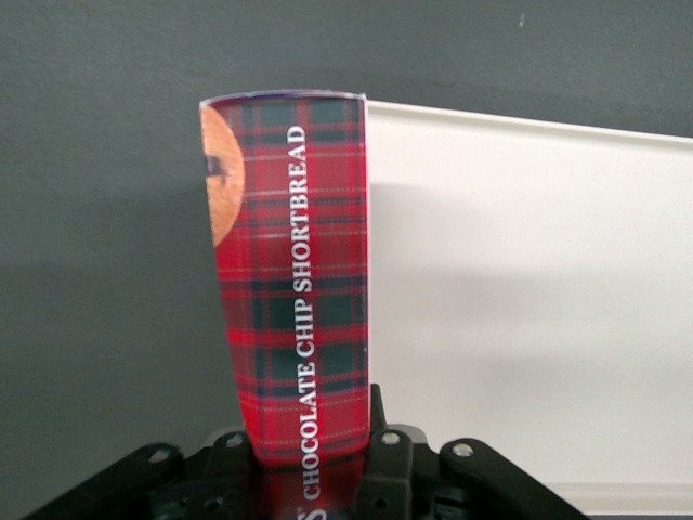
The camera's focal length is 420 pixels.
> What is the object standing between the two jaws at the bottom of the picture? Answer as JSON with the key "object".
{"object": "box of chocolate chip shortbread"}
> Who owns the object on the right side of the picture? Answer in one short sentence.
I can't tell from the photo who owns it.
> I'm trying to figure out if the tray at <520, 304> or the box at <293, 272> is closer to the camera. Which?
The box
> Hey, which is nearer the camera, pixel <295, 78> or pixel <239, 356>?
Pixel <239, 356>
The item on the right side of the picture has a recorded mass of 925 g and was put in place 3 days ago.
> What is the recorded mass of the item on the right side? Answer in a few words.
925 g
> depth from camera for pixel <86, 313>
25.4 cm
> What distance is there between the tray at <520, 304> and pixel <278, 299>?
23.0 cm
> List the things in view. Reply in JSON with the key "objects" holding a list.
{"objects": ["red tartan box of chocolate chip shortbread", "white tray-like object", "black gripper", "dark grey surface"]}
